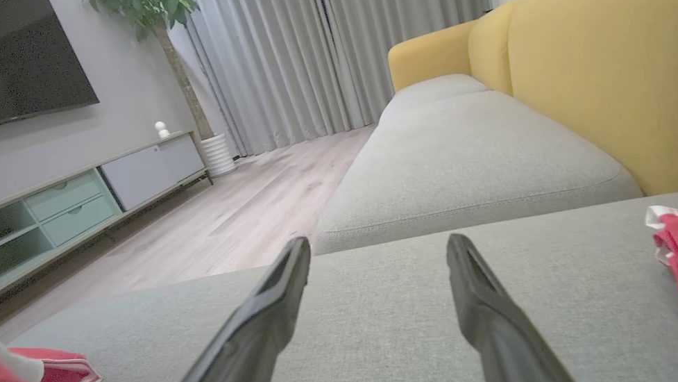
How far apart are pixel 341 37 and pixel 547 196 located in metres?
3.35

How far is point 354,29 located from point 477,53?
1724mm

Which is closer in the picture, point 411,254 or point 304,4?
point 411,254

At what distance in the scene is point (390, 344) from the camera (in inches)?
9.66

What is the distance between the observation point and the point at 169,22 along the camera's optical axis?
3178mm

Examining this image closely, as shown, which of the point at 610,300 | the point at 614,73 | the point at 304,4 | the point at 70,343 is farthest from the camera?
the point at 304,4

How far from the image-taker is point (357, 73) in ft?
11.65

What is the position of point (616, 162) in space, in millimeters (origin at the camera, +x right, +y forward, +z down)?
(451, 514, -49)

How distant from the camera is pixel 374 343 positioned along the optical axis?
0.823 feet

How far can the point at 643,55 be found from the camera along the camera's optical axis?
0.47m

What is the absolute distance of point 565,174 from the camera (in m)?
0.51

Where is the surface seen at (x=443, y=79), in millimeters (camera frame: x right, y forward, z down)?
(703, 2292, -744)

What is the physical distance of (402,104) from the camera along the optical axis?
1779 mm

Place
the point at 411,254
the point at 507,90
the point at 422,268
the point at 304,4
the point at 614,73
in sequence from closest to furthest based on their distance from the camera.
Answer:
1. the point at 422,268
2. the point at 411,254
3. the point at 614,73
4. the point at 507,90
5. the point at 304,4

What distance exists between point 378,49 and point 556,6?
2774 millimetres

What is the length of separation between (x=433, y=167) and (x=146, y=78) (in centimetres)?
322.2

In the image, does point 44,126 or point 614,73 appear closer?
point 614,73

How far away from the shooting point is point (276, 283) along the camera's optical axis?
0.09 metres

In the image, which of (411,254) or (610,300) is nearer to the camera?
(610,300)

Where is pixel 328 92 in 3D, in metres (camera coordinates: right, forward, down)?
(-0.098, 3.683, -1.023)

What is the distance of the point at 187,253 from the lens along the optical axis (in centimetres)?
172.2

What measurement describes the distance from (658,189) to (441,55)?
228.3cm

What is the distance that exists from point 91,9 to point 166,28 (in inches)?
20.95
